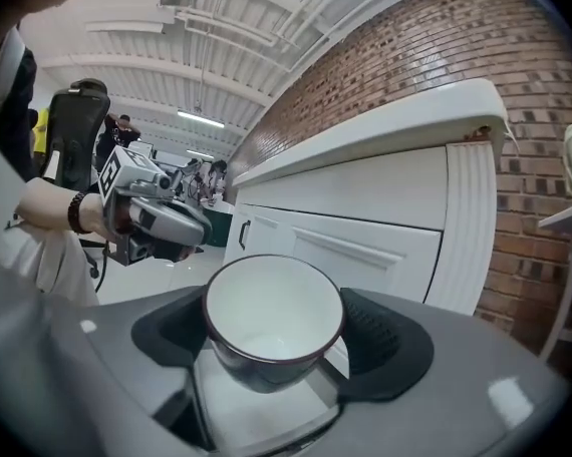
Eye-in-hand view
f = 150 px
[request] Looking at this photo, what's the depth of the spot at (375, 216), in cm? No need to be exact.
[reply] 18 cm
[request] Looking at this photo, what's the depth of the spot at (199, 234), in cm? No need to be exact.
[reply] 15 cm
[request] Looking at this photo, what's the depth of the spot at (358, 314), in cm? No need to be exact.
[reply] 7 cm
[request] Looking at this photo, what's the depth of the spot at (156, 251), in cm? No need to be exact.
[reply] 18 cm
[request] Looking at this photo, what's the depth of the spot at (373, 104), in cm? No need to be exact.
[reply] 67 cm
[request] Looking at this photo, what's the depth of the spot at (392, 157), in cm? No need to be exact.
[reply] 17 cm
